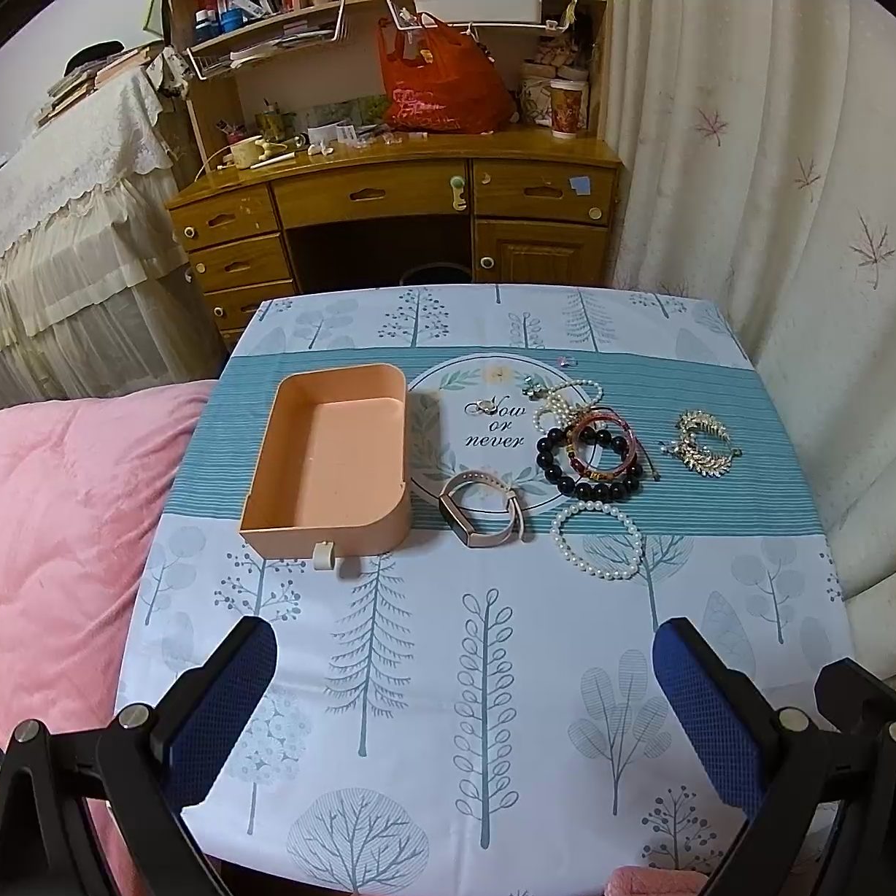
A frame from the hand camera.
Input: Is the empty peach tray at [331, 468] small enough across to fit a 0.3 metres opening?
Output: yes
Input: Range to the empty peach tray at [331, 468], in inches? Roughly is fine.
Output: Maybe 16 inches.
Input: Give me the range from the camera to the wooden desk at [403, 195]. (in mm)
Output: Depth: 890 millimetres.
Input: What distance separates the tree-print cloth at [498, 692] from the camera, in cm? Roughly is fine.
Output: 29 centimetres or so.
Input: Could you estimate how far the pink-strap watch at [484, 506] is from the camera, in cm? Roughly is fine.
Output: I'd estimate 38 centimetres.
